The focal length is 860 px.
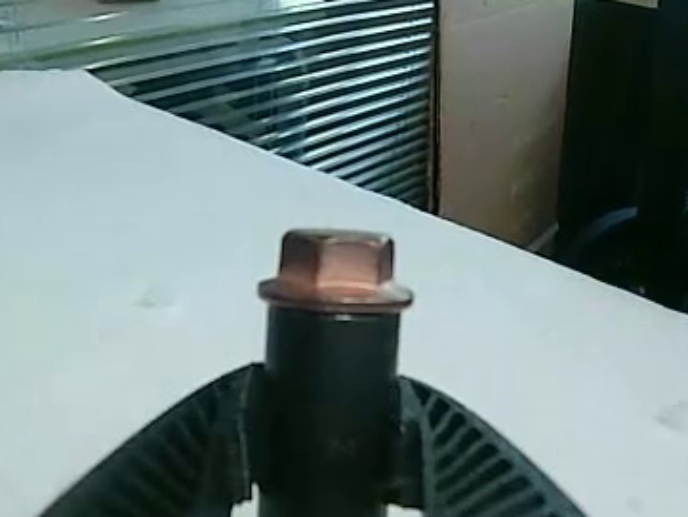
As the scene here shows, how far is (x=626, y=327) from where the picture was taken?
19.03 inches

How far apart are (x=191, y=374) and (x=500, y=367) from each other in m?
0.155

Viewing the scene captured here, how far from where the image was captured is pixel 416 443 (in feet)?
0.421

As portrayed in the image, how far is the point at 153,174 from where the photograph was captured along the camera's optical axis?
0.636m

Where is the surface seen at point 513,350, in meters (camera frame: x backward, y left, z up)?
(-0.454, -0.090, -0.049)

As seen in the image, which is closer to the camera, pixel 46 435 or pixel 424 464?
pixel 424 464

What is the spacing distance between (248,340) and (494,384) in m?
0.128

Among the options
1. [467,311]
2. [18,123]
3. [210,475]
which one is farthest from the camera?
[18,123]

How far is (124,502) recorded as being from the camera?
0.106 m

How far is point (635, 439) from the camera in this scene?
39.2 cm

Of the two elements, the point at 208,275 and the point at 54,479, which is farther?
the point at 208,275

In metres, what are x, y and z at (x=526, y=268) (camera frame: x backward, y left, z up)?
(-0.540, -0.116, -0.006)

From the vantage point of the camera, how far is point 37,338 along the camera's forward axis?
0.439 m

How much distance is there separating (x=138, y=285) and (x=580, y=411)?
0.252 m

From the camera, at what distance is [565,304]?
0.502 metres

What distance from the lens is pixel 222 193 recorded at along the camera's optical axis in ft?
2.020

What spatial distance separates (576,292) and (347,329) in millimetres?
408

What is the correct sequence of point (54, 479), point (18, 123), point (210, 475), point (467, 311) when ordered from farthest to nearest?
point (18, 123) → point (467, 311) → point (54, 479) → point (210, 475)

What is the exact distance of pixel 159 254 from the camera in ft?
1.725

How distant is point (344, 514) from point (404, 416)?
0.018 m

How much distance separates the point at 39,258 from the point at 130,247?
0.053 m

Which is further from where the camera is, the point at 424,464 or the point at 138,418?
the point at 138,418

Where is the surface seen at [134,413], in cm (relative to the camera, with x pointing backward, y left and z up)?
(-39.0, 9.5, -7.0)
